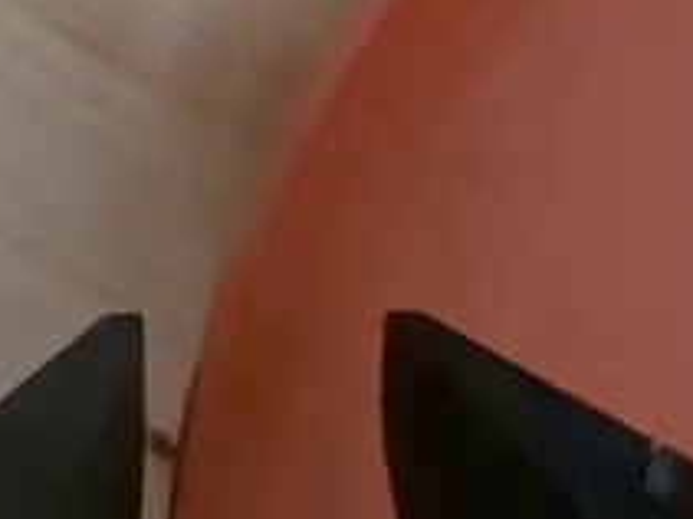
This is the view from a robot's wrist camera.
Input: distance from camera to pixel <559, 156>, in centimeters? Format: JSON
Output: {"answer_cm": 13.2}
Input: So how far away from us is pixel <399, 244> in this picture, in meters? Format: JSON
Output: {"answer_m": 0.127}
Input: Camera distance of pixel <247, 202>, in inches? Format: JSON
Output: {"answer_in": 4.9}
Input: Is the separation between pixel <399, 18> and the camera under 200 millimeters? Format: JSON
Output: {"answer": true}
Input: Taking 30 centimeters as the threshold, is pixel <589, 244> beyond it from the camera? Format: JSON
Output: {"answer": false}
